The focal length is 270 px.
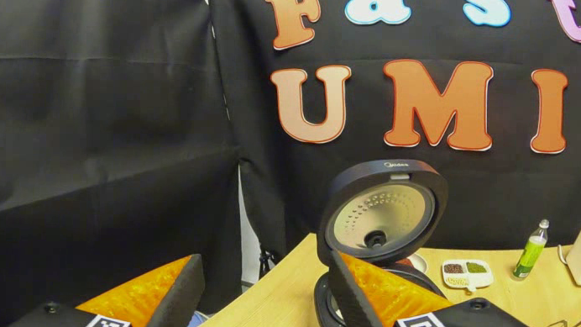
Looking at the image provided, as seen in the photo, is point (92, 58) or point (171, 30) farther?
point (171, 30)

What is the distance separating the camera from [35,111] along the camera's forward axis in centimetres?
42.2

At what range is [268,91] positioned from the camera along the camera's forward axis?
3.585ft

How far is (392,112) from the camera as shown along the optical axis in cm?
81.9

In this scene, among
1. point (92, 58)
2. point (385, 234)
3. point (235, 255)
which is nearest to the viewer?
point (385, 234)

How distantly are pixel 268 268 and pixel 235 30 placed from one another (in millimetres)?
1373

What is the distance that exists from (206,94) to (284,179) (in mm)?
542

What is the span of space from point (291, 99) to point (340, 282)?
94.1 centimetres

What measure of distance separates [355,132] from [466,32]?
563 mm

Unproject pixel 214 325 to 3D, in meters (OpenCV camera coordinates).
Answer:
(-0.158, 0.424, 0.490)

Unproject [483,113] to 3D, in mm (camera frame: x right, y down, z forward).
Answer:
(609, -160, 669)

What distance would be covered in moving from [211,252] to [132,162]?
0.61m

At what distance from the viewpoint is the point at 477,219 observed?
2.400 feet

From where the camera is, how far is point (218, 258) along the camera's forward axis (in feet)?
3.75

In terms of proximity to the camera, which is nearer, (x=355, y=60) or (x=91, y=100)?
(x=91, y=100)

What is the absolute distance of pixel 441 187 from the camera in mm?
394

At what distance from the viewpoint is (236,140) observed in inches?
46.50

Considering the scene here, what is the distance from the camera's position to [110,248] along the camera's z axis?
2.020ft

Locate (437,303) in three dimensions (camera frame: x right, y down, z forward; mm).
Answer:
(64, 68, 88)

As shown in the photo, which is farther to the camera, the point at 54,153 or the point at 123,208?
the point at 123,208

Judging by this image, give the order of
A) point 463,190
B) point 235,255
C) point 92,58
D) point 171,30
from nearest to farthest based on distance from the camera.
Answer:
point 92,58, point 463,190, point 171,30, point 235,255

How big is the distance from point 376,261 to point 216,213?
764 millimetres

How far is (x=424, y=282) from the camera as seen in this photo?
398 millimetres
